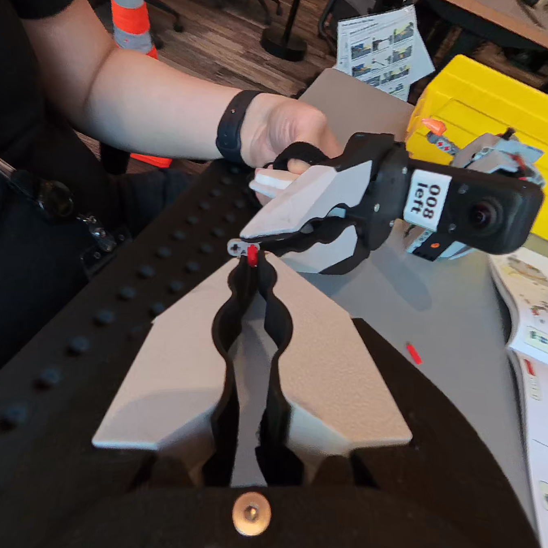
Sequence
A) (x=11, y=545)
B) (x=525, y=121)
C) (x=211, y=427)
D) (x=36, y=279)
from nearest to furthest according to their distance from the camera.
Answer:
(x=11, y=545) → (x=211, y=427) → (x=36, y=279) → (x=525, y=121)

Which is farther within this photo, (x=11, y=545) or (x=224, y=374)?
(x=224, y=374)

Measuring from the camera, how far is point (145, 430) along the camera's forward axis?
6.4 cm

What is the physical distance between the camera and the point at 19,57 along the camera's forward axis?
21.9cm

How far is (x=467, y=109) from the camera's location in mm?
386

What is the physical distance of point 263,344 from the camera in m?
0.238

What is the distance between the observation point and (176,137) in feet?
1.065

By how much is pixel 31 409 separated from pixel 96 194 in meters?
0.204

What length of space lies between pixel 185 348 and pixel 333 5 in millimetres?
2550

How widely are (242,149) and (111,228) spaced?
145 mm

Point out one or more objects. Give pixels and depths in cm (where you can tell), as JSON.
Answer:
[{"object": "small red pin", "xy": [252, 255]}, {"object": "loose red pin", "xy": [413, 353]}, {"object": "yellow bin", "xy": [542, 166]}, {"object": "partly built grey brick model", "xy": [496, 166]}, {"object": "black perforated panel", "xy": [104, 318], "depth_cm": 19.2}]

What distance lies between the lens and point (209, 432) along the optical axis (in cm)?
6.8

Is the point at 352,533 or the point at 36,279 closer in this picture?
the point at 352,533

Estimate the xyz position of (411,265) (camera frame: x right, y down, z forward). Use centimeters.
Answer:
(13.9, -0.7, 34.6)

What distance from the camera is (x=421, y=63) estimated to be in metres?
1.470

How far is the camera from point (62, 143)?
10.57 inches

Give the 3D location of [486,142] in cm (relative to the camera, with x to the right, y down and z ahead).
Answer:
(18.3, -11.4, 30.1)
